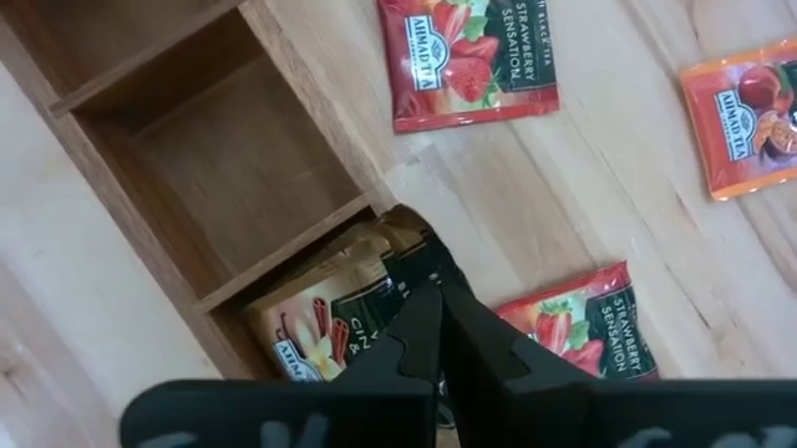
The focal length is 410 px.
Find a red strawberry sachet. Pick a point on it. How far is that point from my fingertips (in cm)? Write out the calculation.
Where the fingertips would meet: at (442, 296), depth ≈ 10.9 cm
Red strawberry sachet: at (468, 45), depth ≈ 18.0 cm
Forward = object depth - fingertip depth = 18.0 - 10.9 = 7.1 cm
Right of the fingertips ≈ 1.9 cm
Down from the fingertips ≈ -9.9 cm
Straight-line distance = √(forward² + right² + down²) = √(7.1² + 1.9² + (-9.9)²) = 12.3 cm
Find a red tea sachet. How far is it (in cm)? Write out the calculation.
Position in the image: (737, 87)
Opposite edges: (737, 55), (770, 183)
Apparent size = √((770 - 737)² + (183 - 55)²) = 132 px
Physical size ≈ 6.3 cm
Distance from the camera = focal length · physical size / apparent size = 410 · 6.3 / 132 = 19.6 cm
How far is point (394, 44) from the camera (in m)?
0.178
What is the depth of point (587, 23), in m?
0.189
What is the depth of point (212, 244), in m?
0.171
